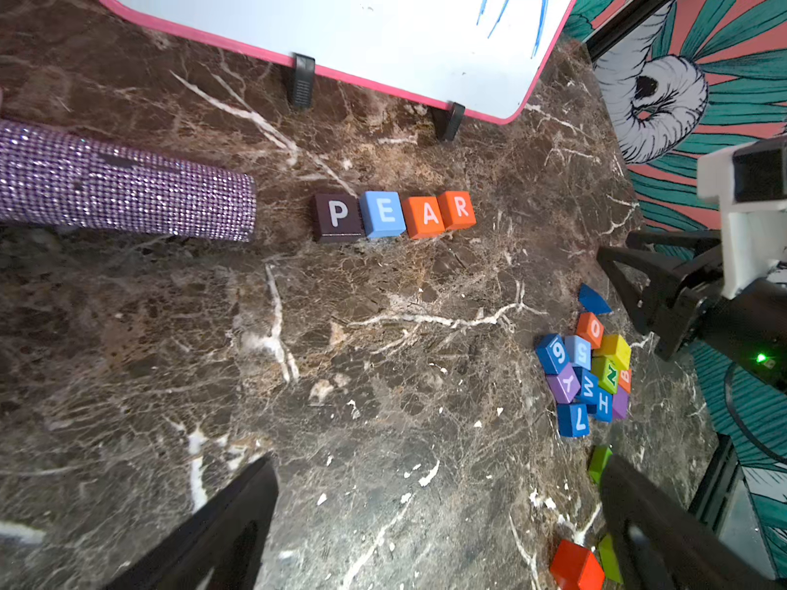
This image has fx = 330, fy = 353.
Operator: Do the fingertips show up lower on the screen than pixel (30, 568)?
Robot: No.
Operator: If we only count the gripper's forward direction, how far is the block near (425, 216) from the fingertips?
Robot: The block near (425, 216) is 21.0 cm ahead.
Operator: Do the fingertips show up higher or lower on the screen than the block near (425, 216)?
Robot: In the camera image, the fingertips appear lower than the block near (425, 216).
